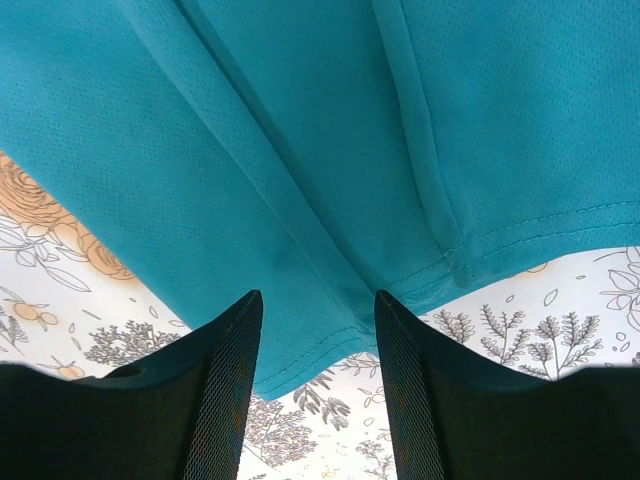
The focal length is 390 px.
my fingertips and the teal cloth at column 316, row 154: how far apart?
Something like 5.2 centimeters.
